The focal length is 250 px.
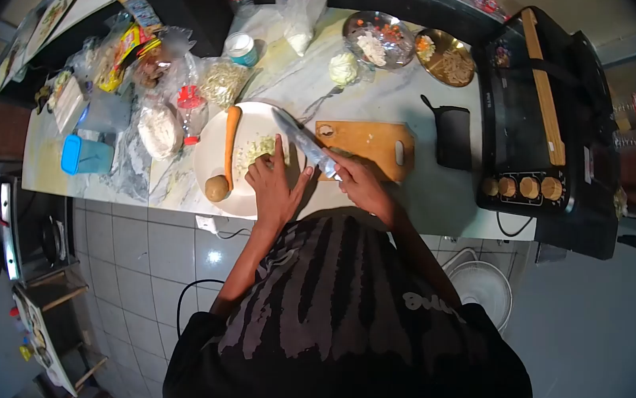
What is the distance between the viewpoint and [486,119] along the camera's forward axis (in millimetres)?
522

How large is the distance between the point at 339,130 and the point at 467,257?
1518 mm

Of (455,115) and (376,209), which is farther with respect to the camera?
(455,115)

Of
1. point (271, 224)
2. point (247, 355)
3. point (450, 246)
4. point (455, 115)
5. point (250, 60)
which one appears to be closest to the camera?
point (247, 355)

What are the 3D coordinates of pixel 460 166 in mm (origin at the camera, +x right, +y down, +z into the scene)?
(364, -87, 548)

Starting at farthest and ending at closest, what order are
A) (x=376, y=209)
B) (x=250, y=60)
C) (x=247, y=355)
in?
1. (x=250, y=60)
2. (x=376, y=209)
3. (x=247, y=355)

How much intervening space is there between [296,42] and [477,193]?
1.984ft

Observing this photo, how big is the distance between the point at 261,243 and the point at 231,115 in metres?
0.289

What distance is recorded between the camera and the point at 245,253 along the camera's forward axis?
0.437 metres

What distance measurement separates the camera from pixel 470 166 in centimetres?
55.2

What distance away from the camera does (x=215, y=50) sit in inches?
19.48

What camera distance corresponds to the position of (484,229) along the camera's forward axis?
21.90 inches

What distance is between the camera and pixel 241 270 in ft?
1.406

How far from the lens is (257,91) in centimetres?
53.2

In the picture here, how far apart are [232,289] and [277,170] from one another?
0.778 feet

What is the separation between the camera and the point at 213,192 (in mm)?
484

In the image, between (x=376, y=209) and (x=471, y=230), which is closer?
(x=376, y=209)

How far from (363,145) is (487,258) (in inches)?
62.47

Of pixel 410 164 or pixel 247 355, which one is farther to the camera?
pixel 410 164

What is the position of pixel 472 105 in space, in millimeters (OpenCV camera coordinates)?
(428, -267, 548)

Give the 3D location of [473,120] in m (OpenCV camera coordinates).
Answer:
(0.426, -0.222, 0.548)

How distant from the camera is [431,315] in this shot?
21.6 cm

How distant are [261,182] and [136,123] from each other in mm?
443
